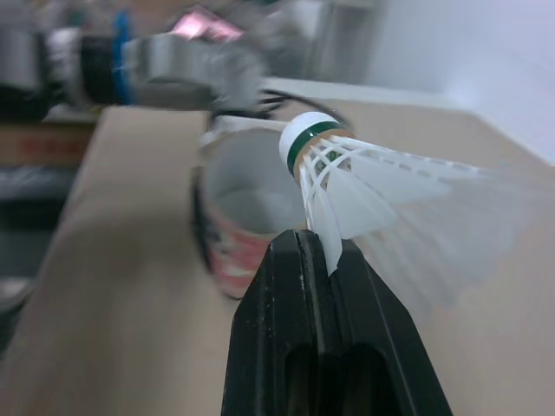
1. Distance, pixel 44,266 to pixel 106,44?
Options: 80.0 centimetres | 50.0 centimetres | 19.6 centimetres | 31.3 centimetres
19.6 centimetres
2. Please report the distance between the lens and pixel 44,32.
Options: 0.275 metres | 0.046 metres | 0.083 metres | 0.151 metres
0.275 metres
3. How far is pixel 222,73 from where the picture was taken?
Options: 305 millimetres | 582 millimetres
305 millimetres
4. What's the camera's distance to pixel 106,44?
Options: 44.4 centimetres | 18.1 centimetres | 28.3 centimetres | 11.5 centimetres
28.3 centimetres
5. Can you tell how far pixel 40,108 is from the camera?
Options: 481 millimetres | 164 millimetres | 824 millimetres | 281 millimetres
281 millimetres
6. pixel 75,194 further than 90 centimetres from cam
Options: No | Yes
No
